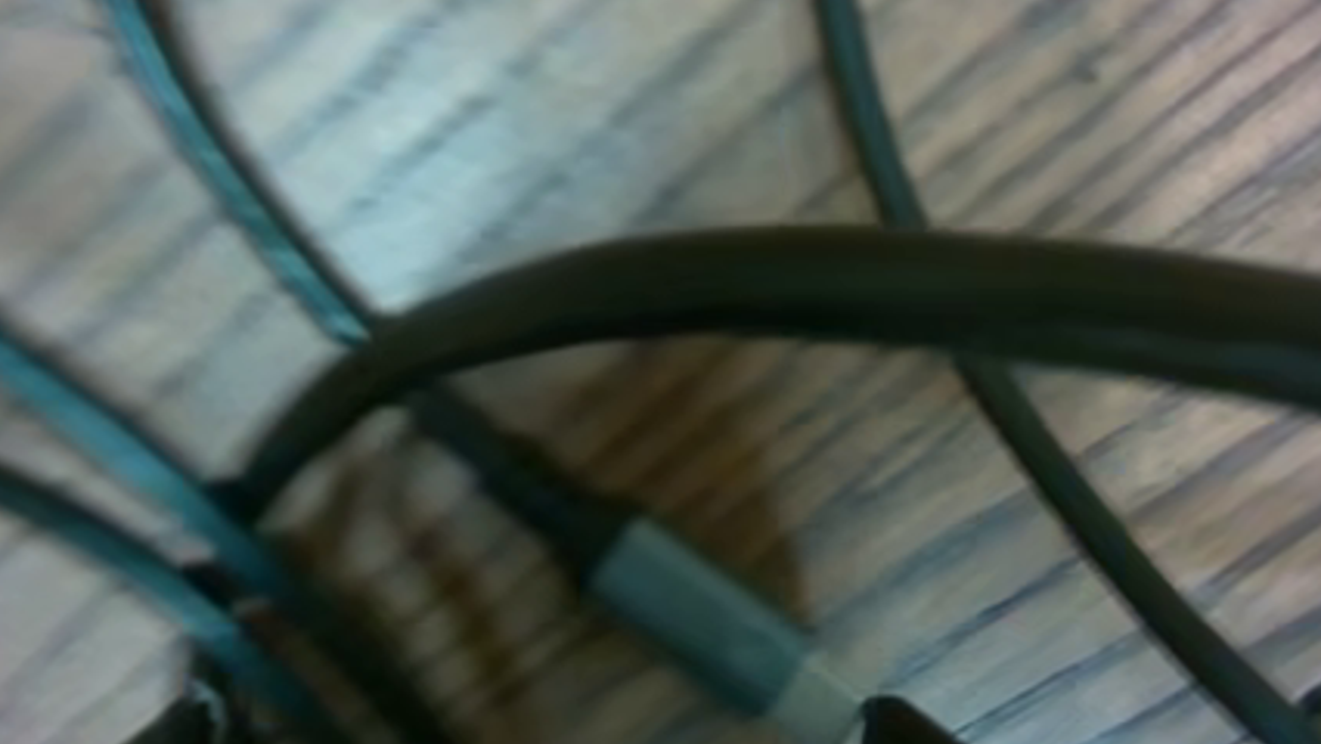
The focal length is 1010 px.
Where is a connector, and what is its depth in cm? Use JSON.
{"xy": [742, 649], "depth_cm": 10.4}
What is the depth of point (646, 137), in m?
0.107
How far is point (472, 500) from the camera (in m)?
0.110
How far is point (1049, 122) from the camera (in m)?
0.105
